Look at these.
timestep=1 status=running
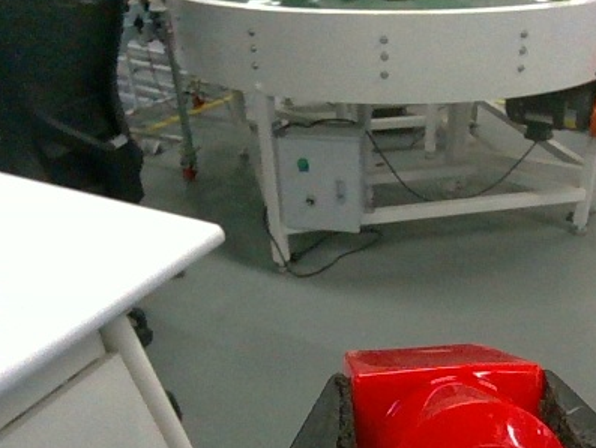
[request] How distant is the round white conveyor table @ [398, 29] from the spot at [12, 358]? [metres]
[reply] 1.31m
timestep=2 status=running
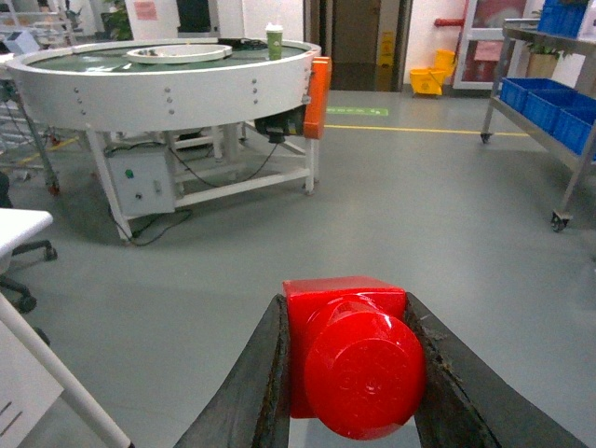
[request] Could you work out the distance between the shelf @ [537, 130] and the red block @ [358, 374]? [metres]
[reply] 2.73m
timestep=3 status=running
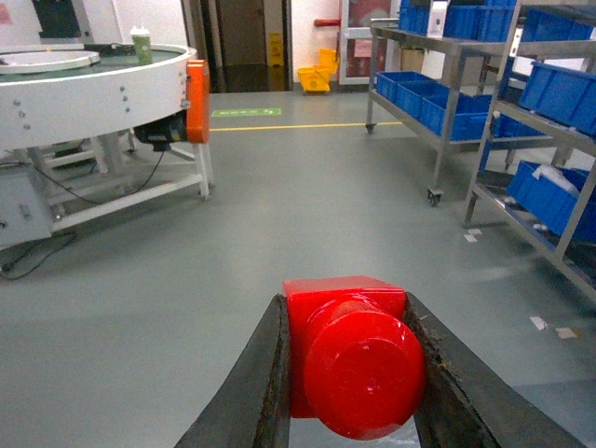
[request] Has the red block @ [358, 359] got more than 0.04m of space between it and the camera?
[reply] yes
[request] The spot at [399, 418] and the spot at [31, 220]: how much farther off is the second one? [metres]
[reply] 1.60m
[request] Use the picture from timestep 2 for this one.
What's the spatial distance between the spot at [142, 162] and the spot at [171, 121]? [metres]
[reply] 0.27m
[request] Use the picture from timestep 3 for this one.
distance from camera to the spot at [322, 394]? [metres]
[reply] 0.07m
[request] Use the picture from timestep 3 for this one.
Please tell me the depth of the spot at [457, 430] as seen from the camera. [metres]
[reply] 0.06m
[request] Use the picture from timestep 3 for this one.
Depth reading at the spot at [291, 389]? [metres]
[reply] 0.07m
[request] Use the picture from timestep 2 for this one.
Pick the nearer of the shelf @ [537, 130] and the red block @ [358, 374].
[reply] the red block
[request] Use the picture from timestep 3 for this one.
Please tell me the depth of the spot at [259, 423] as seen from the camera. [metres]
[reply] 0.06m
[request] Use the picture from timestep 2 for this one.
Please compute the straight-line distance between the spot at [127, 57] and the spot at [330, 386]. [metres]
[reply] 2.39m
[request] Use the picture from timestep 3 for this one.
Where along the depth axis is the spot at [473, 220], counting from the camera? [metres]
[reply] 2.16m
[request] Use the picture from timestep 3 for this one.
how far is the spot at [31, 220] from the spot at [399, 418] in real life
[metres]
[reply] 2.02m
